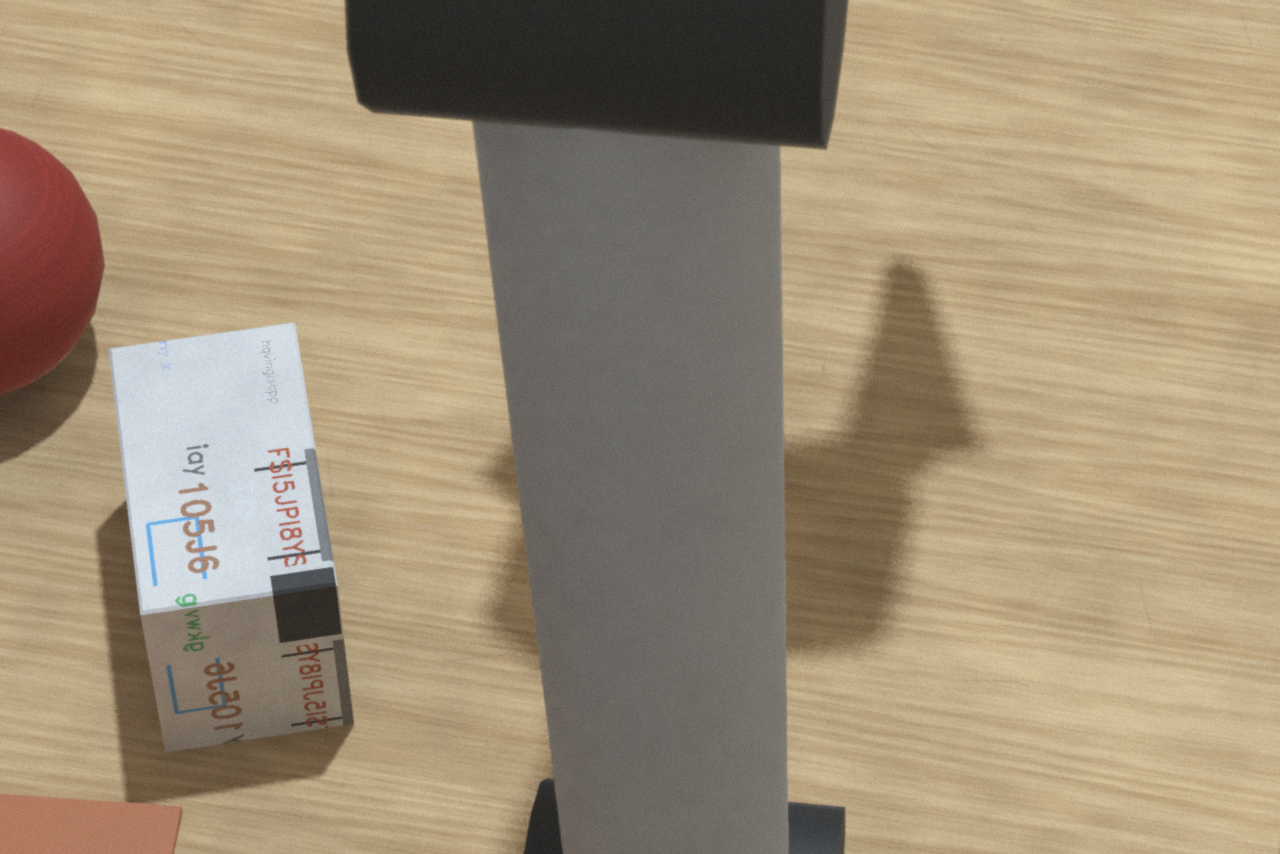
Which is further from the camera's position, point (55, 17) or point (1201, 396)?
point (55, 17)

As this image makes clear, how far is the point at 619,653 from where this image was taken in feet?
2.390

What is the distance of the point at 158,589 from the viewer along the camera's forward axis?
1009mm

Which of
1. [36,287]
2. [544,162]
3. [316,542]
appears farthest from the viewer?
[36,287]

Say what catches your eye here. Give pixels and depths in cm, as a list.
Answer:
- box (230,538): 101.9 cm

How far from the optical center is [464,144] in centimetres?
119.5

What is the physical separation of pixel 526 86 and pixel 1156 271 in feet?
2.008

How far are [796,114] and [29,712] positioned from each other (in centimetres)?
54.1

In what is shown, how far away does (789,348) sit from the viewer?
114.0cm

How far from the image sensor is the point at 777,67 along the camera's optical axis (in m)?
0.558

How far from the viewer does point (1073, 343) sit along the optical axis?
113.9cm

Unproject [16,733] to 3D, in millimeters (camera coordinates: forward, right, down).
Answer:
(1055, -166, 82)

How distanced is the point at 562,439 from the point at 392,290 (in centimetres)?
49.3

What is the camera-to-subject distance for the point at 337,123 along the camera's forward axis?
1.202 meters

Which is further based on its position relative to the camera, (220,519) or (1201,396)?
(1201,396)

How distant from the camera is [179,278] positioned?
1.161 meters

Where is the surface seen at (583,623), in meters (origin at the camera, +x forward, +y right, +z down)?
(0.725, -0.010, 0.036)

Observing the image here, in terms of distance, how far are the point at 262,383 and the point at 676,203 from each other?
1.511ft
